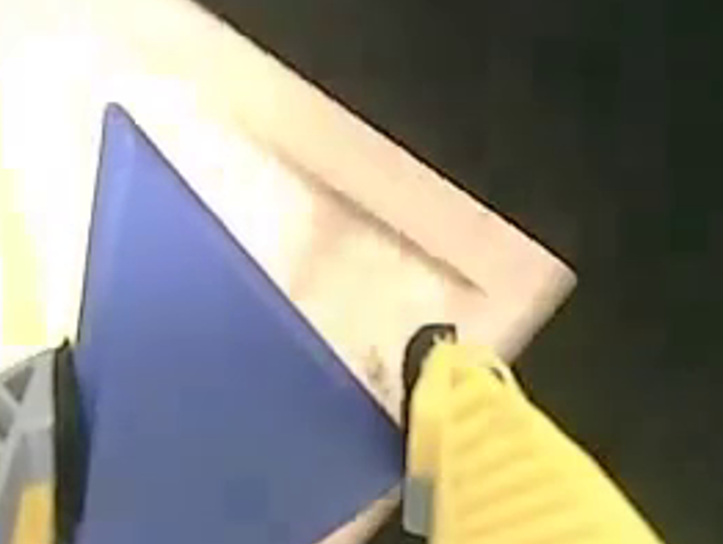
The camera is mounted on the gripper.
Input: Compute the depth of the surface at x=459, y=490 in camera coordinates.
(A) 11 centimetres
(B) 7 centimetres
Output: A
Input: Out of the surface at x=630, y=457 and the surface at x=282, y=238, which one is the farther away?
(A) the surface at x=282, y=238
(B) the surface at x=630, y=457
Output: B
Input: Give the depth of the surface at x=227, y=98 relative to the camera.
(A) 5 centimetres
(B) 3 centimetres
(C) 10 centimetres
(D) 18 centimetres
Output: D
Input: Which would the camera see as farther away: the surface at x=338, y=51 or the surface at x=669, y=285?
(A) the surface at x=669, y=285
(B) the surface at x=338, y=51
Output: A
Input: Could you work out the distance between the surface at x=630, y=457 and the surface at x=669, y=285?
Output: 3 centimetres
